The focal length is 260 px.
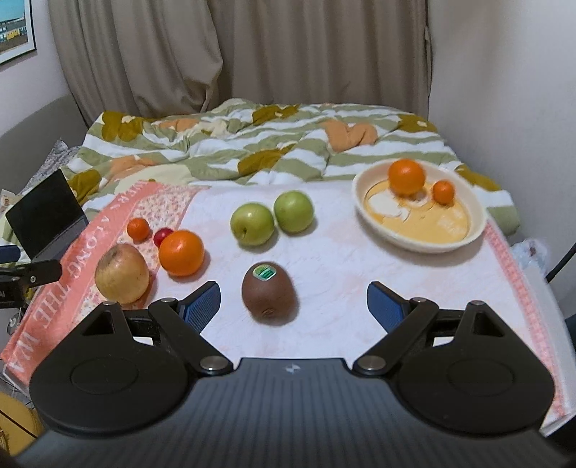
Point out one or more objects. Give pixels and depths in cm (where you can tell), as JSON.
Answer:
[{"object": "white wall", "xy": [511, 90]}, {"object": "tangerine", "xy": [444, 192], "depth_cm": 35.5}, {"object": "brown kiwi", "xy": [269, 293], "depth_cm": 24.2}, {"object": "cream bowl", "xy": [464, 223], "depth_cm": 33.0}]

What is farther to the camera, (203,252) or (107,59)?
(107,59)

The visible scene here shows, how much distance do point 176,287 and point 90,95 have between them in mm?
1701

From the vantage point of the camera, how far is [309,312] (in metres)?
0.266

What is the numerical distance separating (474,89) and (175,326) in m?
1.214

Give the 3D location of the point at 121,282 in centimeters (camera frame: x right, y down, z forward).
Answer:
(-18.8, 6.7, 24.9)

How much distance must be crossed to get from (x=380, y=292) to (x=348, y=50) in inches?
57.83

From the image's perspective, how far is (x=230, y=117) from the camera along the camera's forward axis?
1.196 meters

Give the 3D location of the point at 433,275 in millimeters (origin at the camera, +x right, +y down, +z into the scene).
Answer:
(167, 64, 282)

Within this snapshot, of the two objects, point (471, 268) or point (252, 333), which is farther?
point (471, 268)

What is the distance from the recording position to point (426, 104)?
49.38 inches

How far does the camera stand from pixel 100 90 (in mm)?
1205

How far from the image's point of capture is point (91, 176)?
2.802 ft

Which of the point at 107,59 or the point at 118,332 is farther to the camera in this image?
the point at 107,59

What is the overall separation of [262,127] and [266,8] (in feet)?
2.327

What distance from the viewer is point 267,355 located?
0.232 m

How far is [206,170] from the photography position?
2.751 feet

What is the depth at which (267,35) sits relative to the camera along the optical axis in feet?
3.870
